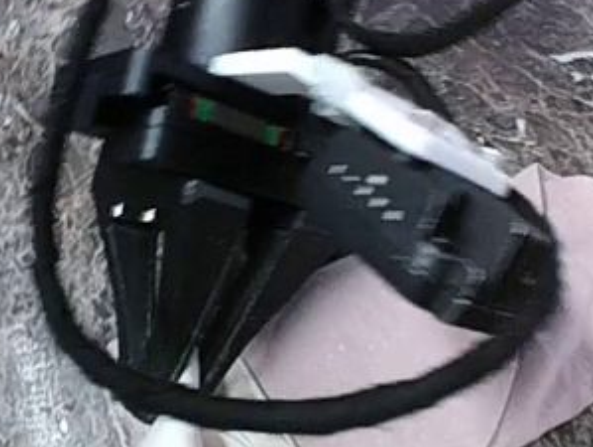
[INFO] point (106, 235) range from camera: 8 inches
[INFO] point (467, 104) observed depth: 12 inches
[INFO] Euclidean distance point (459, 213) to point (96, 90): 4 inches
